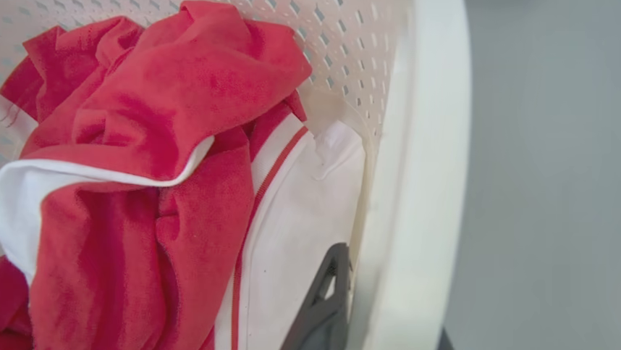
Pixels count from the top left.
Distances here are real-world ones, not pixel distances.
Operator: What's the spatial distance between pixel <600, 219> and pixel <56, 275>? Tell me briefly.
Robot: Straight line: 273 mm.
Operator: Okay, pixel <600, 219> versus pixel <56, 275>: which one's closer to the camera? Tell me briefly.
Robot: I'd say pixel <56, 275>.
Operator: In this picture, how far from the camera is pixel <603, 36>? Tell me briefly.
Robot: Its depth is about 206 mm.
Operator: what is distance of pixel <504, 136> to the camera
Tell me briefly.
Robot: Around 213 mm.
